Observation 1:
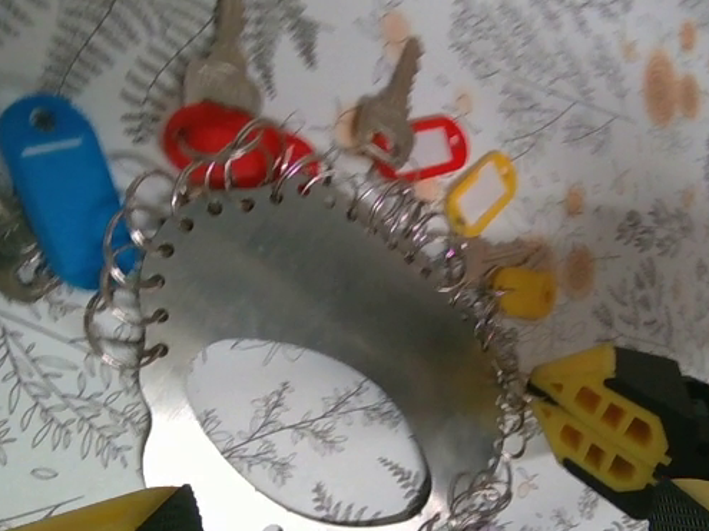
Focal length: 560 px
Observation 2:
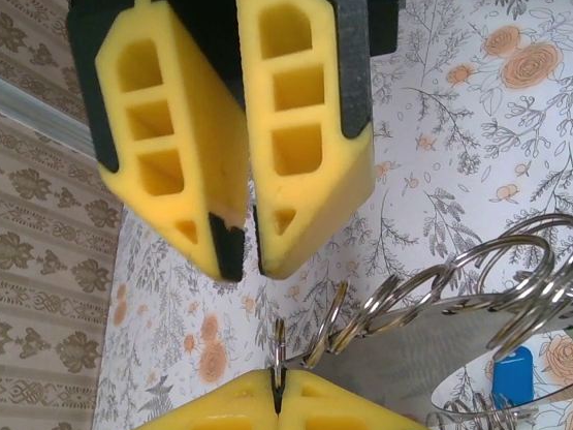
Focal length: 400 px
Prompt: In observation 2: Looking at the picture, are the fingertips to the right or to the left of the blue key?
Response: left

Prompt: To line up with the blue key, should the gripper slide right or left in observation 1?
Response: left

